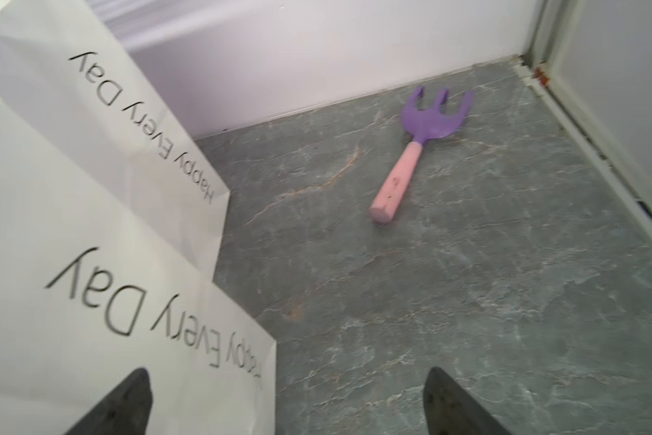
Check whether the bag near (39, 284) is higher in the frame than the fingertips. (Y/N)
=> Y.
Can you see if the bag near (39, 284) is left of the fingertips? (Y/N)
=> Y
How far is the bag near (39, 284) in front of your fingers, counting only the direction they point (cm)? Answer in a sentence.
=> The forward distance from the fingertips along the gripper's pointing direction to the bag near (39, 284) is 3 cm.
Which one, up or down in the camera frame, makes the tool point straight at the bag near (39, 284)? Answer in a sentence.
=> For pointing at the bag near (39, 284), the required shift in the wrist image is up.
